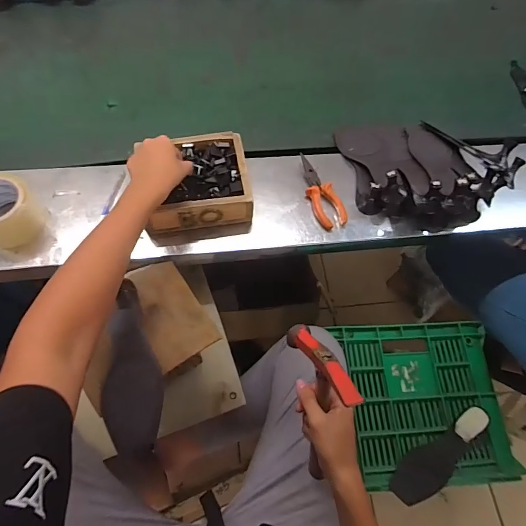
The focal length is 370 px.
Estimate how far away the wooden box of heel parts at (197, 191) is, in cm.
62.9
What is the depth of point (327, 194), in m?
0.66
